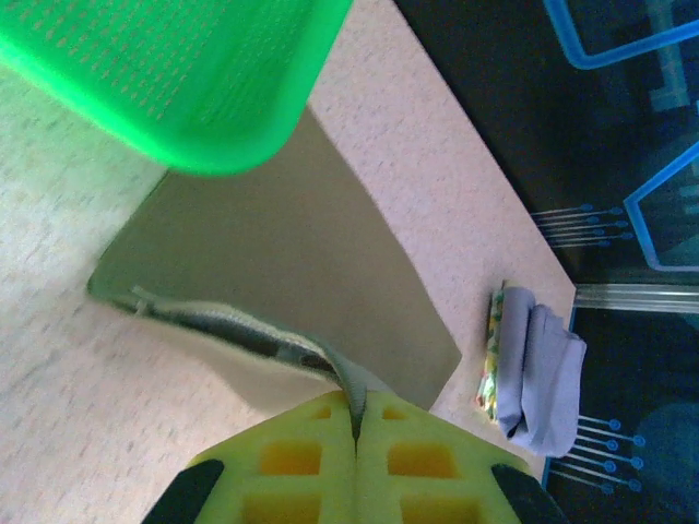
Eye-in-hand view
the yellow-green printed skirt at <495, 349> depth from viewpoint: 0.589 metres
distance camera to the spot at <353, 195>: 0.431 metres
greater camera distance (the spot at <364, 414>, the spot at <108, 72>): the spot at <108, 72>
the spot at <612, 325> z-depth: 0.855 metres
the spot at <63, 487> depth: 0.253 metres
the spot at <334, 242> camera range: 0.409 metres
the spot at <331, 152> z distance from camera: 0.411 metres
